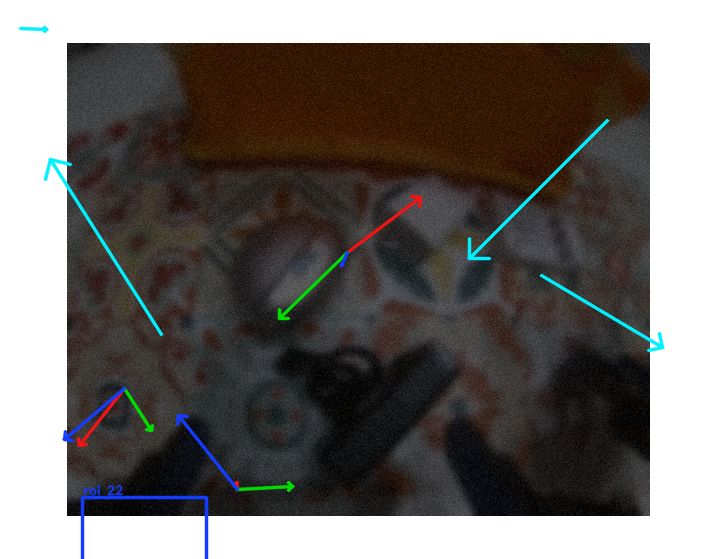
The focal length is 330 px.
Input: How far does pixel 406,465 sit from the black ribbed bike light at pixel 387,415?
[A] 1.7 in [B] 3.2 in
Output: [A]
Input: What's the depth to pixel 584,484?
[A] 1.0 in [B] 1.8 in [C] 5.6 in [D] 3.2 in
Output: [C]
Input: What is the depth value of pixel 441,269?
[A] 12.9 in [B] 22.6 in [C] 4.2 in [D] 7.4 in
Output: [D]
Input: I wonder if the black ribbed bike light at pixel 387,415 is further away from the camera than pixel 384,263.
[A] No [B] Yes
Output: [A]
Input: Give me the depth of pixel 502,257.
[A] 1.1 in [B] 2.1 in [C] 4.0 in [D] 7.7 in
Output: [D]
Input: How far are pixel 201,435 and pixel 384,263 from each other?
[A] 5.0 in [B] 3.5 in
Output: [A]
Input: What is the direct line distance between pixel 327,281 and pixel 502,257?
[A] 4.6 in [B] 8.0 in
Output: [A]
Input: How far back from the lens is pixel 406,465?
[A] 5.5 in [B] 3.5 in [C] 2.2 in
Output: [A]
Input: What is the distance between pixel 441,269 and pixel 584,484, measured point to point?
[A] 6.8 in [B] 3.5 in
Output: [A]
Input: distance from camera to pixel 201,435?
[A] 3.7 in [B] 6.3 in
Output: [A]
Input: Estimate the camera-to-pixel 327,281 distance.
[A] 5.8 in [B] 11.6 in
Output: [A]
